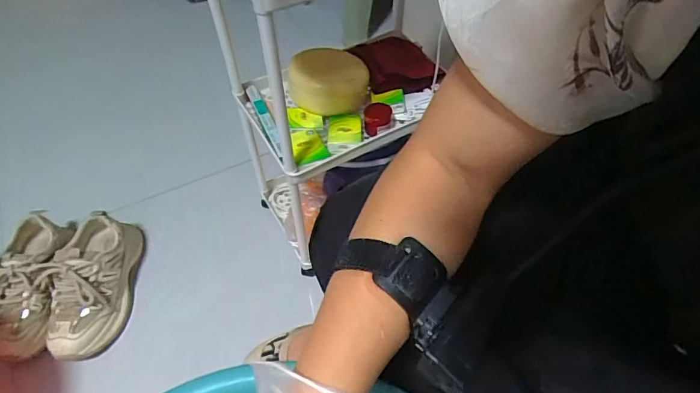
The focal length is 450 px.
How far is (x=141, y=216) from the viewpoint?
92.2 centimetres

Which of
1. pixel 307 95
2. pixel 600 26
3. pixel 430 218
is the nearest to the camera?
pixel 600 26

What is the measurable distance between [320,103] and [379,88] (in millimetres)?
99

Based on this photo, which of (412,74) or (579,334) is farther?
(412,74)

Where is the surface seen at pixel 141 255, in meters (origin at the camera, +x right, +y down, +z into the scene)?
(-0.410, 0.115, 0.884)

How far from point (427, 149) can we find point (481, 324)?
0.838ft

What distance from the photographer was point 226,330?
2.681ft

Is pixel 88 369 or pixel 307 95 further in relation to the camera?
pixel 88 369

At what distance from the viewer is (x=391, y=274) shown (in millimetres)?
256

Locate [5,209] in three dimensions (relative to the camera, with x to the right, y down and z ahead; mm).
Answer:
(-1158, 43, 1509)

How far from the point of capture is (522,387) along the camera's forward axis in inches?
17.88

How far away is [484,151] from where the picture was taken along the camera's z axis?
254 mm

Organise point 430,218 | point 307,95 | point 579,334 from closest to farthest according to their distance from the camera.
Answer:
point 430,218, point 579,334, point 307,95

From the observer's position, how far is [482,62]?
0.208 m

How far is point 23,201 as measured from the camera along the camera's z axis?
5.032 feet

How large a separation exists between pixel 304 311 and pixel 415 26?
0.546 meters

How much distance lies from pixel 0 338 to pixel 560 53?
2.841ft

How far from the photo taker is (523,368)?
45.6cm

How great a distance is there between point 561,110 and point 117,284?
771 millimetres

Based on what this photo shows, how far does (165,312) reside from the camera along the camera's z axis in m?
0.830

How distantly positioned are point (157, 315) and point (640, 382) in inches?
29.42

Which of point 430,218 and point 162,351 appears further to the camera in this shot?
point 162,351

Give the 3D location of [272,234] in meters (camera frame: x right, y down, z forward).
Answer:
(-0.153, 0.075, 0.886)
